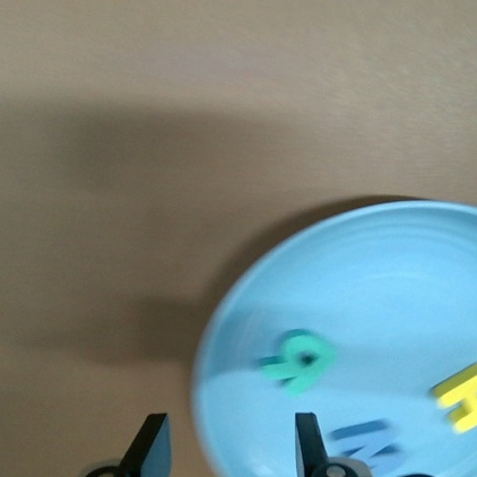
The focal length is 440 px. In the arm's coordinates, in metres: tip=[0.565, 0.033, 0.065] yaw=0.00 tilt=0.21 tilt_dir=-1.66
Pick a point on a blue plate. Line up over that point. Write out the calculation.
Blue plate: at (407, 293)
Spot straight below the gripper: (239, 354)
Error right in the image ≈ 0.084 m
Error up in the image ≈ 0.029 m
Image right, in the arm's axes = (cos(yaw), sin(yaw)) = (cos(0.00), sin(0.00)) = (1.000, 0.000)
Image up, in the arm's axes = (-sin(yaw), cos(yaw)) = (0.000, 1.000)
Move = error right × image right + error up × image up = 0.084 × (1.000, 0.000) + 0.029 × (0.000, 1.000) = (0.084, 0.029) m
Target = tip + move = (0.565, 0.033) + (0.084, 0.029) = (0.649, 0.062) m
Length of the move = √(0.084² + 0.029²) = 0.089 m
Lined up before the move (within 0.02 m)? 0.089 ≥ 0.02, so no
